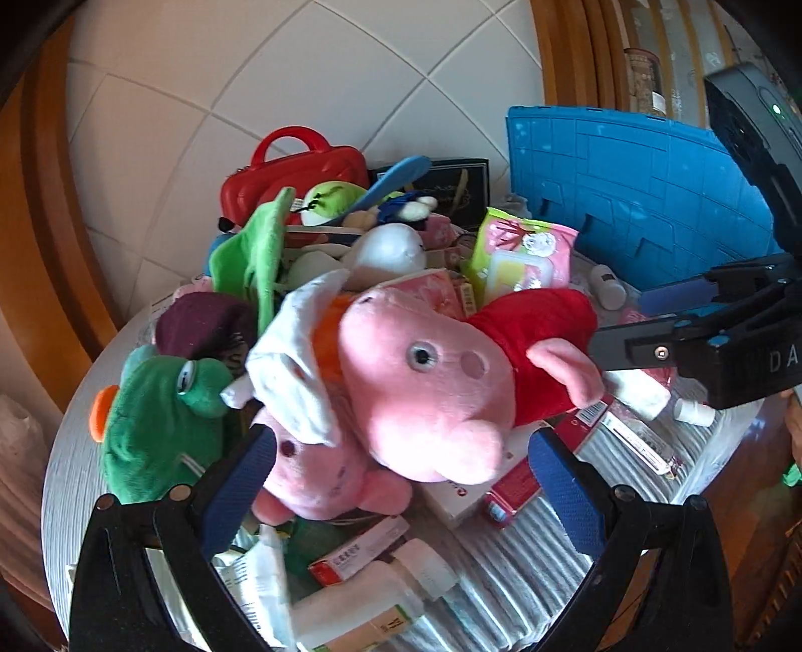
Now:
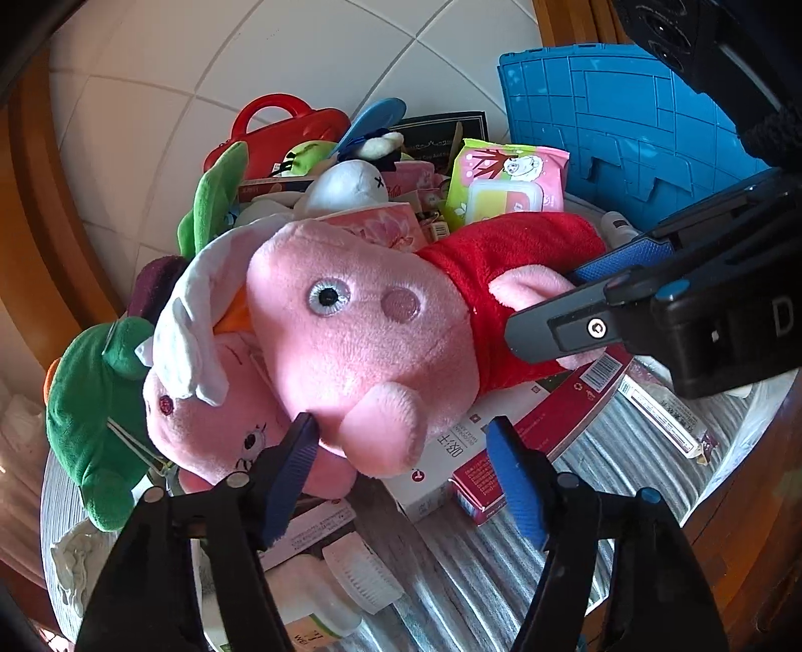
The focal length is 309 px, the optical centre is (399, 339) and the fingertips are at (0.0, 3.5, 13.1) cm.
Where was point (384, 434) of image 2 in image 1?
[477, 458]
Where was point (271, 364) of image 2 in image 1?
[365, 407]
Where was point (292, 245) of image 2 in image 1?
[392, 312]
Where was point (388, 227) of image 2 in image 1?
[433, 292]
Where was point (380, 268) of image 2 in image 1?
[456, 336]
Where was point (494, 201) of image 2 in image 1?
[513, 270]
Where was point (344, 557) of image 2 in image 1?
[417, 558]
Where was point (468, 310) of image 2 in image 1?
[513, 369]
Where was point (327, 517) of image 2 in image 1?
[390, 529]
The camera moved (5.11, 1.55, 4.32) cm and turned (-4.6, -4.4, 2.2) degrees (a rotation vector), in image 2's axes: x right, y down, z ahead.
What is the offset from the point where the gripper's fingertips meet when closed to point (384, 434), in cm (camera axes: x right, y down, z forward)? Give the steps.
In image 1: (477, 458)
Lens distortion: too large to triangulate
Depth ≈ 9.4 cm
Right of the camera = (x - centre x) * depth / focal length = (384 - 399) * 9.4 / 309 = -0.5 cm
Down from the camera = (y - centre y) * depth / focal length = (434 - 339) * 9.4 / 309 = 2.9 cm
Offset = (right, down, depth) - fingertips = (-0.5, 2.9, 9.4) - (0.0, 3.5, 13.1) = (-0.5, -0.6, -3.7) cm
Between the fingers? maybe
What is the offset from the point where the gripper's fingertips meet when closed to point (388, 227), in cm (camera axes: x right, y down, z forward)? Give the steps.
In image 1: (433, 292)
Lens distortion: small
Without the rotation = (433, 292) rotated by (4.6, 4.4, -2.2) degrees = (456, 264)
Parallax in x = 456 - 388 = 68 px
Pixels from centre = 456 - 399 = 57 px
Depth = (focal length * move right - pixels from centre * move ahead) / parallax = (309 * 5.11 - 57 * 4.32) / 68 = (1578.99 - 246.24) / 68 = 1332.75 / 68 = 19.6 cm
Right of the camera ≈ -0.7 cm
Down from the camera ≈ -7.5 cm
Offset = (right, down, depth) - fingertips = (-0.7, -7.5, 19.6) - (0.0, 3.5, 13.1) = (-0.7, -11.0, 6.5) cm
Between the fingers? no
